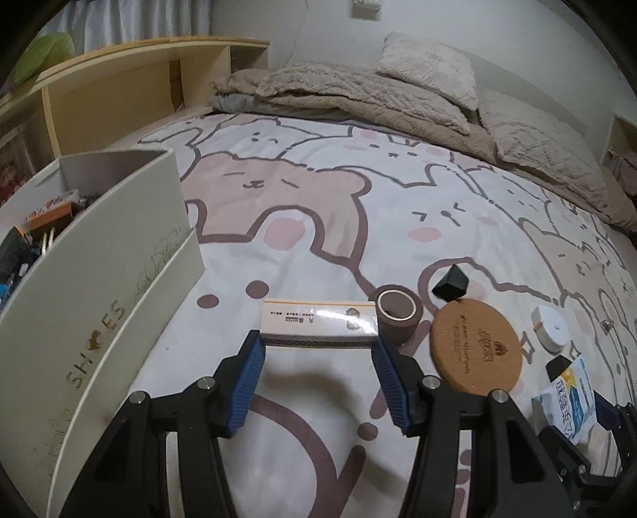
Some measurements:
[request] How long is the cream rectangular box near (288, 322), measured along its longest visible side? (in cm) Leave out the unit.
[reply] 5
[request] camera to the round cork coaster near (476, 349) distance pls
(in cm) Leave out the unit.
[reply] 16
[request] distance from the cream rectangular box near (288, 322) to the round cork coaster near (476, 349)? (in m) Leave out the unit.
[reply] 0.15
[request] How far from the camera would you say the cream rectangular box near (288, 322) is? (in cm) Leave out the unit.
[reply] 11
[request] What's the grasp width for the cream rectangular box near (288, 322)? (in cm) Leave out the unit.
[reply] 2
